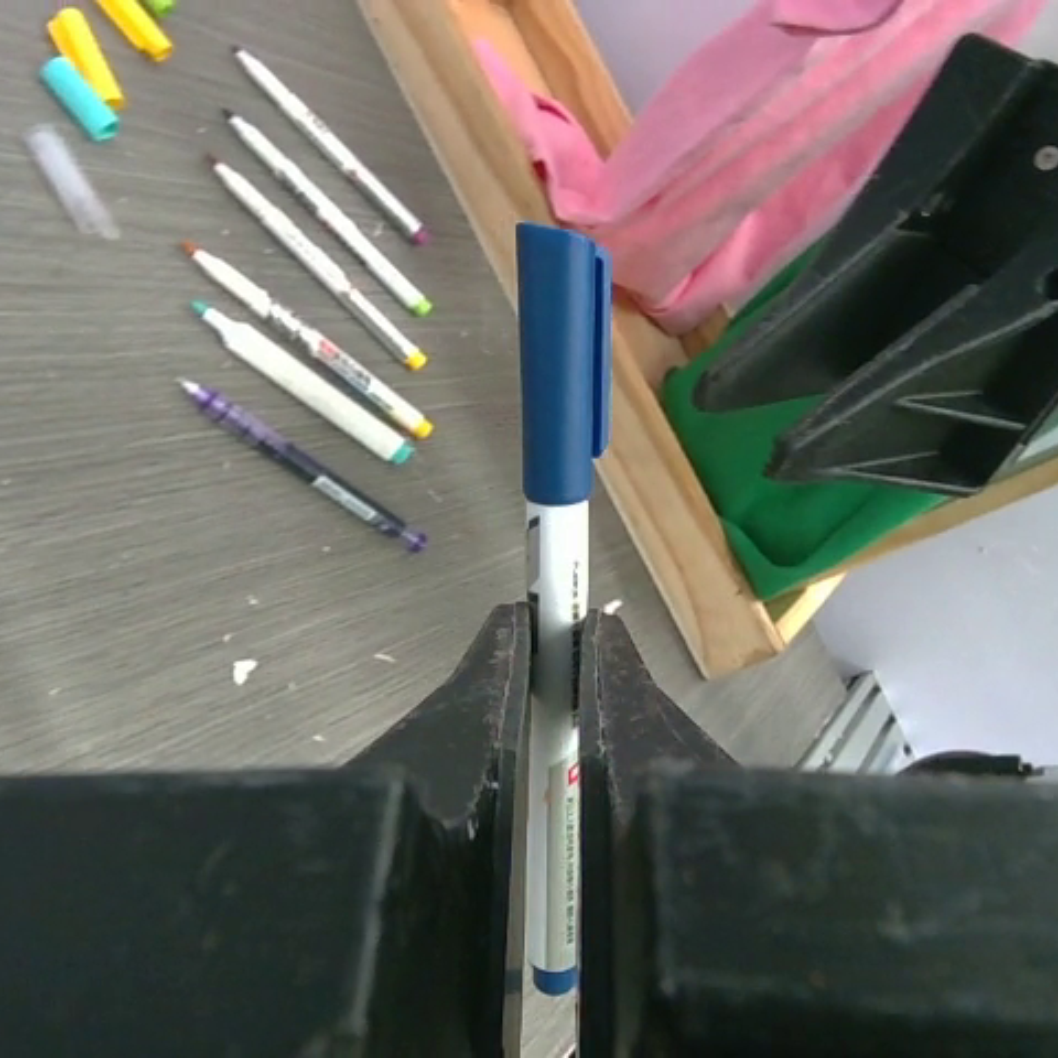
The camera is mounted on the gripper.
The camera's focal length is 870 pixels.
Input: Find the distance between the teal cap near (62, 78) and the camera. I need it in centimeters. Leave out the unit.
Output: 33.7
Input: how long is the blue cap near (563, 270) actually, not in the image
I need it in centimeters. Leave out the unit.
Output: 4.0
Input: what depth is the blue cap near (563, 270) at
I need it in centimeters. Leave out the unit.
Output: 12.2
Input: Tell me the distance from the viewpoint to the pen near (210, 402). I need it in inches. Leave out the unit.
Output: 13.0
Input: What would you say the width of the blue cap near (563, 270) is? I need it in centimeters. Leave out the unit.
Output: 1.3
